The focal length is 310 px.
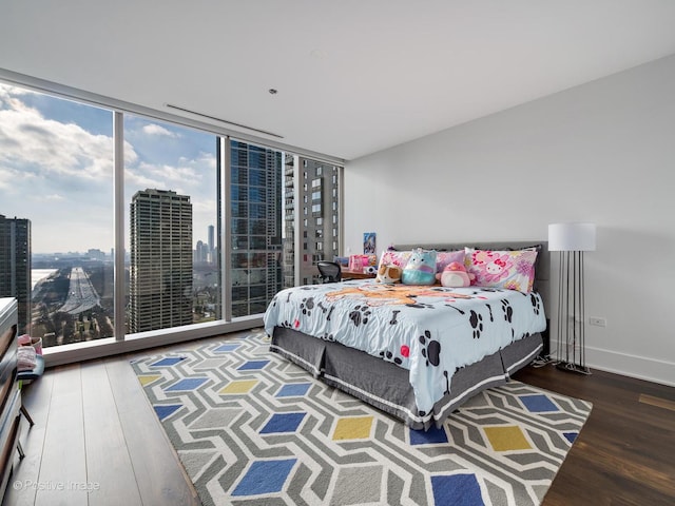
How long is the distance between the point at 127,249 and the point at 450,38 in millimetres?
3742

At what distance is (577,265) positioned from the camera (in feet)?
9.83

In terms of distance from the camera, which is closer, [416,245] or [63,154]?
[63,154]

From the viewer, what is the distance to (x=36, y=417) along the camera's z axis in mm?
1998

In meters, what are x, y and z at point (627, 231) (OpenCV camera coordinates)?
(2.55, -0.19, 2.69)

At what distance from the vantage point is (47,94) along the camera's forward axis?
9.67 ft

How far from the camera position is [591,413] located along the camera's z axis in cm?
203

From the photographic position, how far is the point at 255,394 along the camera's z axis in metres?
2.31

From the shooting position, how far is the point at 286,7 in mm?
2014

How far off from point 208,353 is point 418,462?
243cm

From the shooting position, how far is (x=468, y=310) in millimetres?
2146

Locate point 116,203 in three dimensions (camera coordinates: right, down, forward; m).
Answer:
(-2.40, -0.53, 3.32)

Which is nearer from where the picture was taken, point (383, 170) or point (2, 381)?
point (2, 381)

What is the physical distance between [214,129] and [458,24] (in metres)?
3.03

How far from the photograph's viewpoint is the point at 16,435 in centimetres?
157

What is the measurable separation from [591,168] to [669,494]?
2.59 metres

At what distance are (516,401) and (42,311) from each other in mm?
4298

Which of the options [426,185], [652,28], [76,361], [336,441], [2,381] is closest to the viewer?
[2,381]

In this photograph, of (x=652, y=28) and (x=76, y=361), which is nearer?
(x=652, y=28)

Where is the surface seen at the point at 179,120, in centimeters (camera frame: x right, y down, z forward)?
(-189, -159, 366)

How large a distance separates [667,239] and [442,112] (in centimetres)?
237

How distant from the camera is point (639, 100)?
2.65 meters

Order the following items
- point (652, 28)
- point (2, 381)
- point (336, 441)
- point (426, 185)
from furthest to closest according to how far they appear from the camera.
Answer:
point (426, 185) → point (652, 28) → point (336, 441) → point (2, 381)
